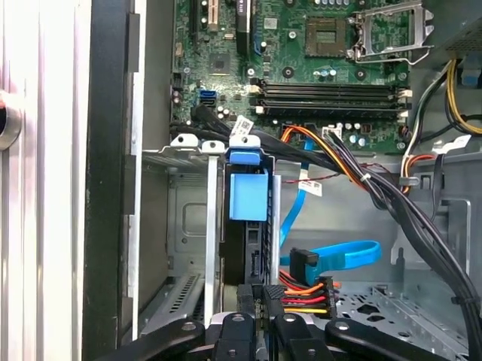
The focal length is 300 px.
In reality, the small square chip at x=220, y=62 is twenty-one millimetres wide.
In camera coordinates, the small square chip at x=220, y=62 has a depth of three hundred nine millimetres.
